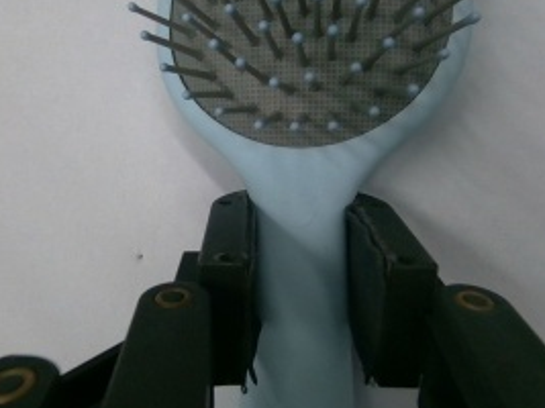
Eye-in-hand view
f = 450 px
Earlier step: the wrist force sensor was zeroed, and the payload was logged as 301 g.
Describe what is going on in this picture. A light blue hairbrush is seen against a plain, pale surface, with its bristles facing the camera. Two black gripper jaws are on either side of its handle. The top of the brush and the end of its handle are out of view.
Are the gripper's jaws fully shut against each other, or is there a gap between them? The gripper is partly open, with a gap between its jaws that is filled by a handle.
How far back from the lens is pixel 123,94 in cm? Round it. Around 12 centimetres.
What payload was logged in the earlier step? 301 g
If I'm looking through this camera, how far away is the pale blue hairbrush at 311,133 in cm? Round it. Around 8 centimetres.
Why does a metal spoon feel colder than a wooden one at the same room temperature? Metal conducts heat away from your hand faster than wood does.
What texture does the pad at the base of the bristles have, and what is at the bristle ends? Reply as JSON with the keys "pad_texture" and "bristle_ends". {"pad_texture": "fine woven or mesh-like grid", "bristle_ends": "small rounded tips"}
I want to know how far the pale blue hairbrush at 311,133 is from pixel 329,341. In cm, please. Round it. Around 4 centimetres.
